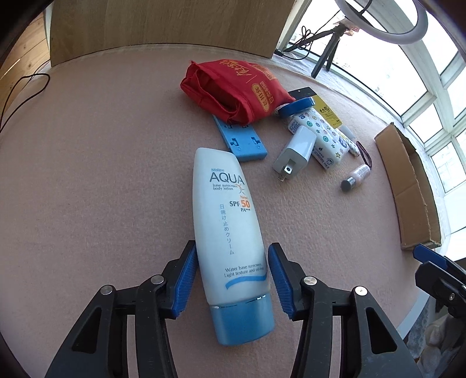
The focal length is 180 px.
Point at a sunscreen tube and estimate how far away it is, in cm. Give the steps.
Pixel: (227, 231)
Edge pixels: (196, 250), (261, 238)
Apparent size = sqrt((261 - 196)**2 + (250 - 238)**2) = 66 px
Actual size ~ 4.2 cm
Depth = focal length * actual size / apparent size = 180 * 4.2 / 66 = 11.5 cm
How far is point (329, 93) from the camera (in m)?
0.315
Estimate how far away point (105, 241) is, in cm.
10.7
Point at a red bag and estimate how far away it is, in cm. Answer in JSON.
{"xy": [240, 92], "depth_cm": 15.4}
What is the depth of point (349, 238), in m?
0.168
